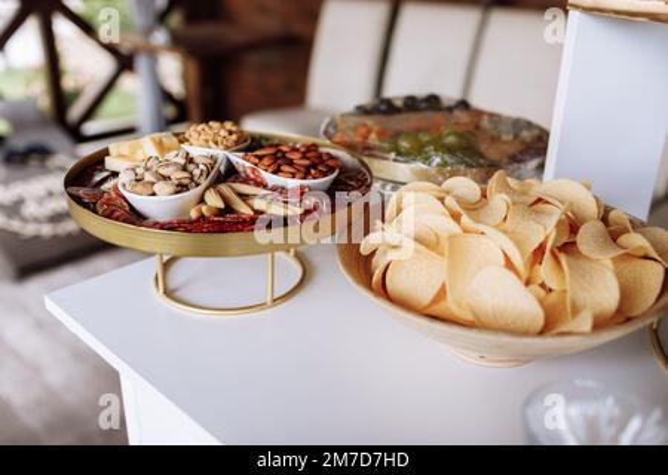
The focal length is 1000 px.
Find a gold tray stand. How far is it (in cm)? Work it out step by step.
Pixel: (230, 310)
Endpoints: (156, 290), (303, 282)
Apparent span = sqrt((303 - 156)^2 + (290 - 282)^2) = 147 px
Actual span: about 16.0 cm
Depth = focal length * actual span / apparent span = 1000 * 16.0 / 147 = 108.8 cm
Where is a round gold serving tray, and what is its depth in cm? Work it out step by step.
Pixel: (207, 239)
Endpoints: (79, 224), (346, 215)
Apparent span = sqrt((346 - 79)^2 + (224 - 215)^2) = 267 px
Actual span: about 26.7 cm
Depth = focal length * actual span / apparent span = 1000 * 26.7 / 267 = 100.0 cm
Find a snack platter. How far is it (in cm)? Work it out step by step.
Pixel: (215, 199)
Endpoints: (67, 199), (367, 190)
Apparent span = sqrt((367 - 67)^2 + (199 - 190)^2) = 300 px
Actual span: about 31.9 cm
Depth = focal length * actual span / apparent span = 1000 * 31.9 / 300 = 106.3 cm
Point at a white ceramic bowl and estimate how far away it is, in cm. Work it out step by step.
Pixel: (281, 180)
Endpoints: (232, 164), (337, 174)
Apparent span = sqrt((337 - 232)^2 + (174 - 164)^2) = 105 px
Actual span: about 11.9 cm
Depth = focal length * actual span / apparent span = 1000 * 11.9 / 105 = 113.3 cm
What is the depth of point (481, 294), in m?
0.910
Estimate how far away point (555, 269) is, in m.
0.934
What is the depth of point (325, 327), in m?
1.051
